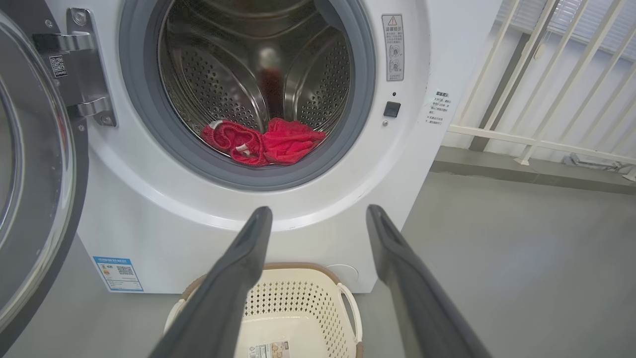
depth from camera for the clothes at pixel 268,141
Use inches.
17.7 inches.
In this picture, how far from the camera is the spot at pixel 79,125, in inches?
11.1 inches or so.
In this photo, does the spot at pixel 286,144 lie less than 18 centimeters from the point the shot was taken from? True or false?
False
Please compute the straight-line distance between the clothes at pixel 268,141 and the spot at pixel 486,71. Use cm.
Roughly 136.6 centimeters.
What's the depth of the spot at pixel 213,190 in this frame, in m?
Maybe 0.412 meters.
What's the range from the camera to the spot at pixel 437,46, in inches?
Estimated at 12.3 inches.
